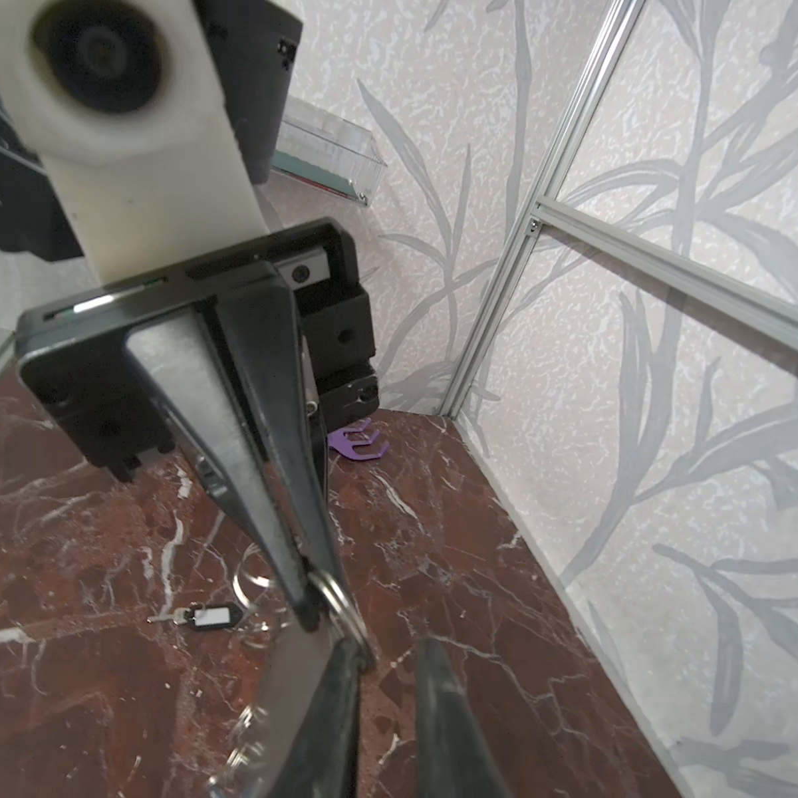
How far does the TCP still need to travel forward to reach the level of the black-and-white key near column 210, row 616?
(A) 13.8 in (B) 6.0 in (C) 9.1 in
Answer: (C) 9.1 in
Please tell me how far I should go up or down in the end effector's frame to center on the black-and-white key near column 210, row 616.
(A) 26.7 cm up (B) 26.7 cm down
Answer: (B) 26.7 cm down
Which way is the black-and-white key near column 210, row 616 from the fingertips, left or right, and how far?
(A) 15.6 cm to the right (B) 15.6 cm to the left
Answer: (B) 15.6 cm to the left
